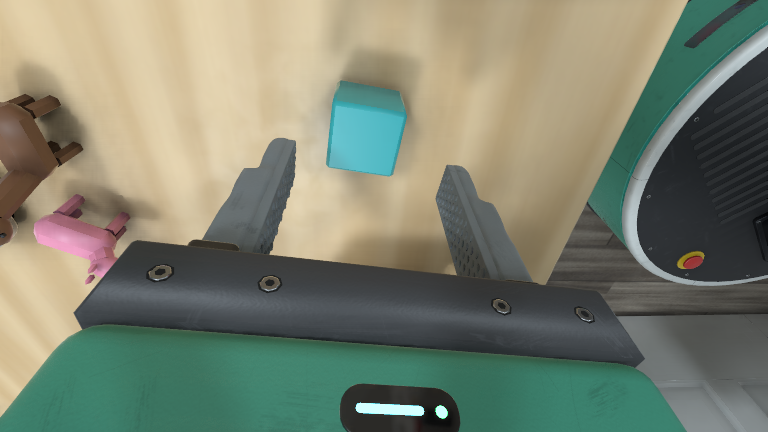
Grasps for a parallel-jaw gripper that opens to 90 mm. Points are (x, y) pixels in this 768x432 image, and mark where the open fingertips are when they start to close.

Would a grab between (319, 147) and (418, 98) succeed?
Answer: Yes

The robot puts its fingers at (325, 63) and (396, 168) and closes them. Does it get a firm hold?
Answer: Yes

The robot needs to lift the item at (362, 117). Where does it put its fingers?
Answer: [[314, 112], [414, 129]]

